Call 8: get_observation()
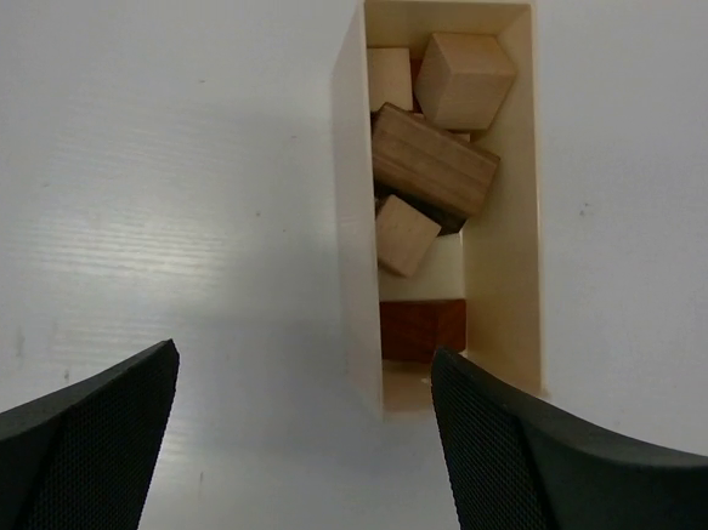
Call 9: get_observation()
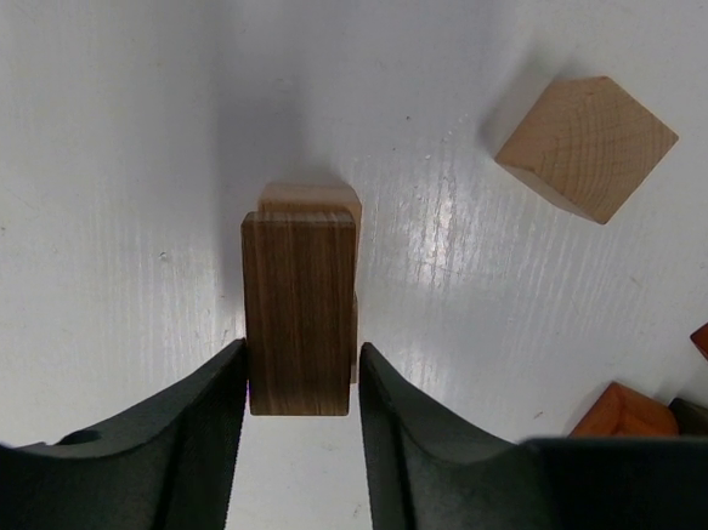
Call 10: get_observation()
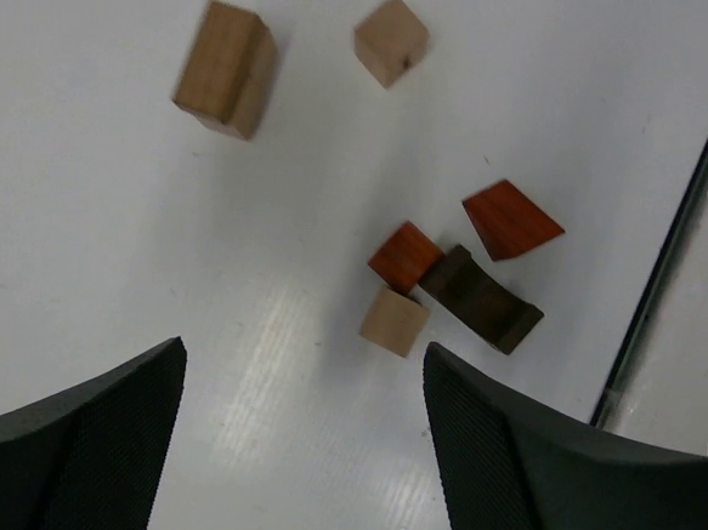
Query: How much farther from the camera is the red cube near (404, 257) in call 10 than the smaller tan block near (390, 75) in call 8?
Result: 2.1 in
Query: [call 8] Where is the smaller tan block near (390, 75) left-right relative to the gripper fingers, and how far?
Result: right by 1.4 in
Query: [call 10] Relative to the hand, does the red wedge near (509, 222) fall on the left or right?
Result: right
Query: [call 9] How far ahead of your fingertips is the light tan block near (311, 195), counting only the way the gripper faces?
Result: 1.3 in
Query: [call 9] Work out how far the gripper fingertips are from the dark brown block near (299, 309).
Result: 0.9 in
